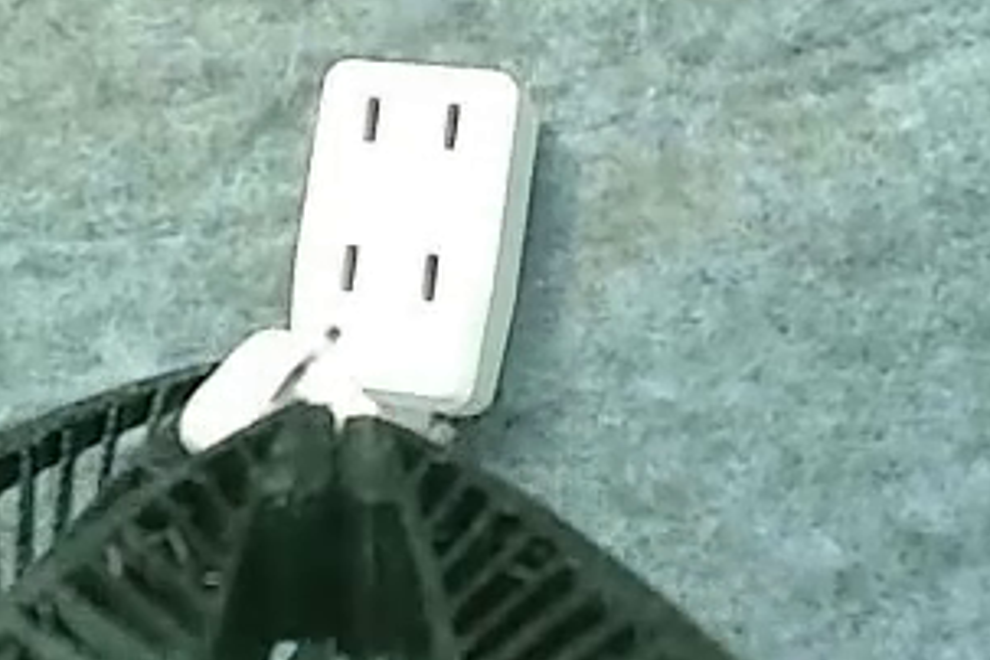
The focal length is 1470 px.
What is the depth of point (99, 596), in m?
0.104
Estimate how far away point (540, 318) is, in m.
0.225
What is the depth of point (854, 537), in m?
0.214
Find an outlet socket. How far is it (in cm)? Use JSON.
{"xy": [416, 227], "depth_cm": 20.9}
